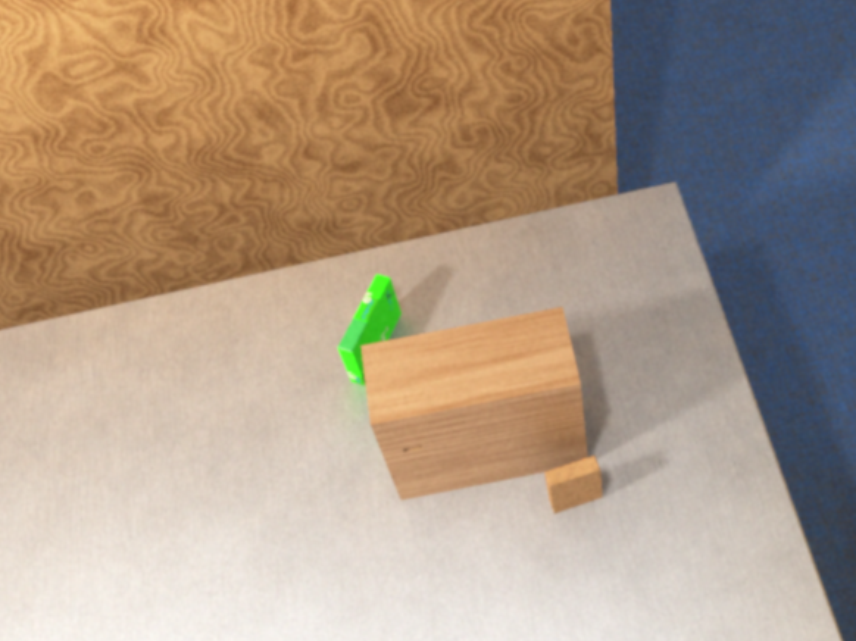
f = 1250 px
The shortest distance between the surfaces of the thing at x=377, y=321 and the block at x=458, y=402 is 5 centimeters.
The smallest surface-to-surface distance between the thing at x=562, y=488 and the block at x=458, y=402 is 2 centimeters.
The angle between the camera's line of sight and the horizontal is 57°.
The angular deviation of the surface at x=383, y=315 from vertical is 0°.
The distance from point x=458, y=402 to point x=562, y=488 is 12 centimeters.
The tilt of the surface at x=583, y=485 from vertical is 0°.
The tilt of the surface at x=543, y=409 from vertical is 0°.
